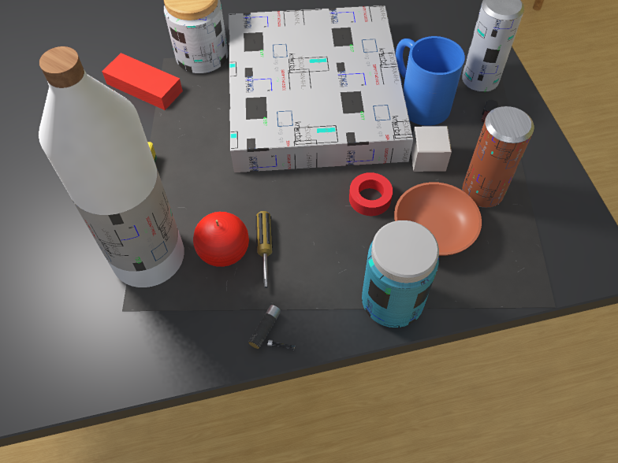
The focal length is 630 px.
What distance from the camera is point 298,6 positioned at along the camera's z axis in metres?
0.996

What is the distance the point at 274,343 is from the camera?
0.690 metres

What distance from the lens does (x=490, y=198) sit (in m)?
0.768

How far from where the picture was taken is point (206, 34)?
0.856m

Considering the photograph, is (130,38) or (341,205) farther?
(130,38)

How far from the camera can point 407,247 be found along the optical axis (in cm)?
61.8

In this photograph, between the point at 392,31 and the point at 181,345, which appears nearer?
the point at 181,345

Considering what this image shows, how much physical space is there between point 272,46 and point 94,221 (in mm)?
396

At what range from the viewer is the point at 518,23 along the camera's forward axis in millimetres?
796

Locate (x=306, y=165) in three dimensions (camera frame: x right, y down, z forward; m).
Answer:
(-0.004, -0.086, 0.819)

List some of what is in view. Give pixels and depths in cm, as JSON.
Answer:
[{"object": "battery", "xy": [264, 327], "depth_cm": 69.1}, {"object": "plug", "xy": [488, 108], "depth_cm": 86.2}, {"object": "box", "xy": [315, 90], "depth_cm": 83.5}, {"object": "bowl", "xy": [442, 214], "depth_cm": 78.0}]

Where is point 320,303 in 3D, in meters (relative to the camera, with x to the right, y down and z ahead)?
(0.013, 0.083, 0.721)

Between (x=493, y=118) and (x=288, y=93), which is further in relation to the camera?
(x=288, y=93)

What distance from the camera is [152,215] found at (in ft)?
2.090

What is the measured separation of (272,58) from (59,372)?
48.8cm

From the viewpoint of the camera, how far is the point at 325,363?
686mm

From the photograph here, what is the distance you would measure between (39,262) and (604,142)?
1.671 m

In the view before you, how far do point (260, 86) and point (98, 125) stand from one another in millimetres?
350
